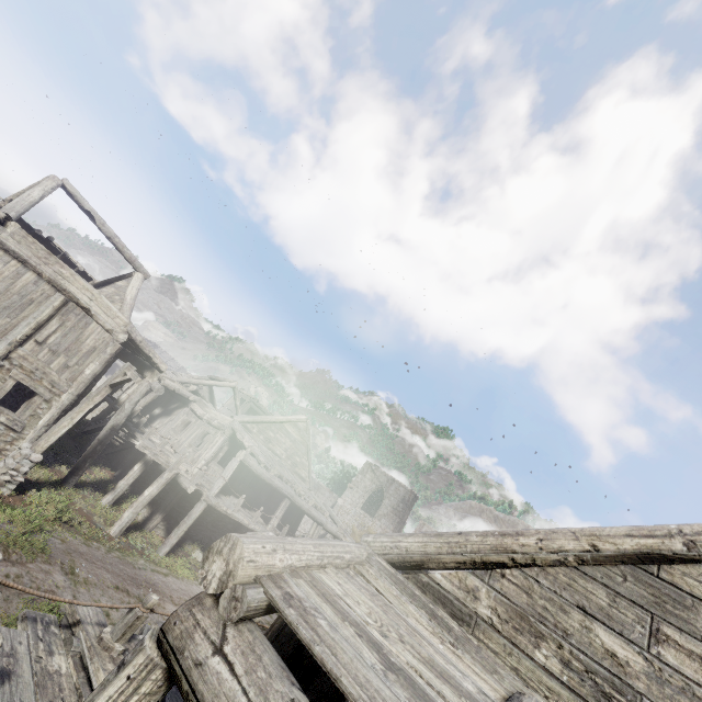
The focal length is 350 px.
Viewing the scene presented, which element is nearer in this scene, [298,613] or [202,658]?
[202,658]

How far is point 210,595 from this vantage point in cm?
286

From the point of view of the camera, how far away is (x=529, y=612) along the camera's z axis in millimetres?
3945

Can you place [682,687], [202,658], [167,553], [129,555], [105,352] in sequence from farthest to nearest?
[167,553] > [105,352] > [129,555] > [682,687] > [202,658]

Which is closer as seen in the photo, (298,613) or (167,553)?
(298,613)

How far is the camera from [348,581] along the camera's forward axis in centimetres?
373

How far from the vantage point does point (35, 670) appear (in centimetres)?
415

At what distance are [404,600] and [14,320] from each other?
45.9 ft

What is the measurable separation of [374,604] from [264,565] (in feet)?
4.31

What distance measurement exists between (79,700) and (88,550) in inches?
314

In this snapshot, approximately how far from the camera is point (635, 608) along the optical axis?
365cm

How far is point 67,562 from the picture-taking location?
934cm

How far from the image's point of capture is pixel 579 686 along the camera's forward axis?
11.4 ft

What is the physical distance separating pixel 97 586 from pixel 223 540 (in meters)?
9.75

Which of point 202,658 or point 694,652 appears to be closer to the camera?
point 202,658

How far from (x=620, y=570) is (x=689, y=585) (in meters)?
0.57

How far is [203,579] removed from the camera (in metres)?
2.88

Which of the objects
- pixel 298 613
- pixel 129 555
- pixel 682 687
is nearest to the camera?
pixel 298 613

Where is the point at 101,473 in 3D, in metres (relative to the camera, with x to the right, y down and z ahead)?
(-12.35, 6.05, 17.38)

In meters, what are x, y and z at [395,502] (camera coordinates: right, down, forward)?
(4.20, 14.35, 33.16)

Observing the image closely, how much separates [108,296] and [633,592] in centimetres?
2014

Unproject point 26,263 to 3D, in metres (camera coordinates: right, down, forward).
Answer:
(-10.30, -2.77, 11.16)

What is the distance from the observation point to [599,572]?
3926mm
